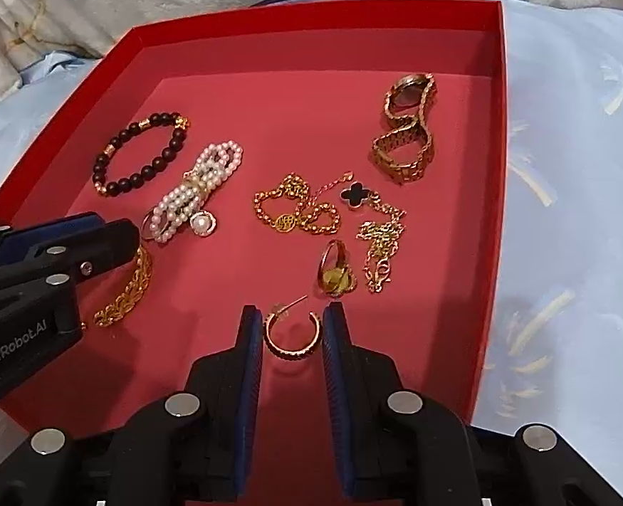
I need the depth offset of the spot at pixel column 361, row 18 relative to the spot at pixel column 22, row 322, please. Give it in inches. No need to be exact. ~5 inches
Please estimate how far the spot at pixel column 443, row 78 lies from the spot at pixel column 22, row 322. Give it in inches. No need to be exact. ~9 inches
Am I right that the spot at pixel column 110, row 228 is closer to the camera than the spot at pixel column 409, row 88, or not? yes
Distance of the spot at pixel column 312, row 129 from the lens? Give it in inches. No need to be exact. ~9 inches
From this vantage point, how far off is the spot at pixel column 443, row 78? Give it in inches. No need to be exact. ~9 inches
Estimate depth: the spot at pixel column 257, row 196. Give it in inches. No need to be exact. ~8 inches
